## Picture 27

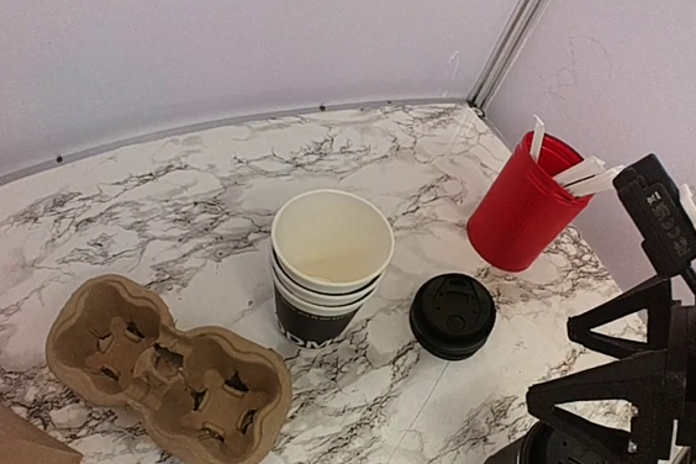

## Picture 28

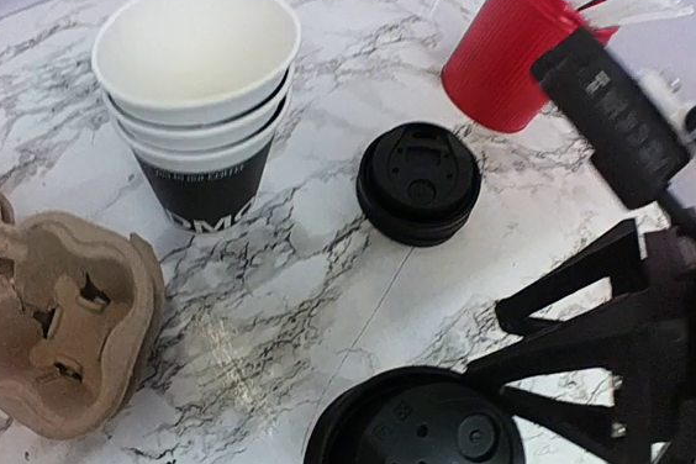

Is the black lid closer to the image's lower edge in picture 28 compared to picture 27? no
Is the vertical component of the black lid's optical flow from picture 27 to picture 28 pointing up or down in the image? up
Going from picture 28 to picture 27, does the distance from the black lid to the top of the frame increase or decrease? increase
